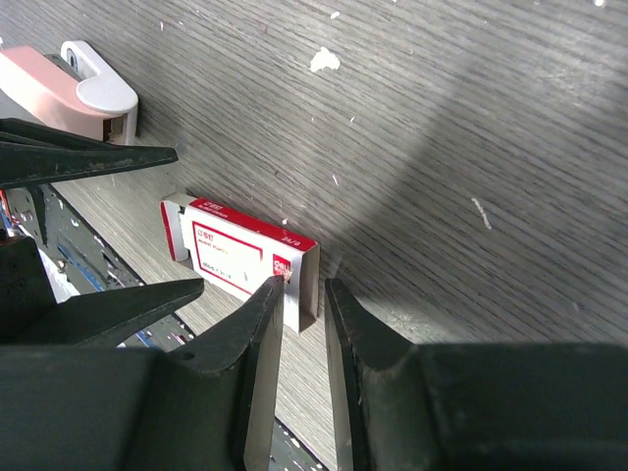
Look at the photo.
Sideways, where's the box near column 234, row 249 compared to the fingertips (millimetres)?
Left by 30 millimetres

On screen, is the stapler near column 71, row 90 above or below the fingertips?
Above

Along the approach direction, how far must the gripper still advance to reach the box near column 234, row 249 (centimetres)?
2.0 centimetres

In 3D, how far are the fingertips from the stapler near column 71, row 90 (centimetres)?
13.8 centimetres

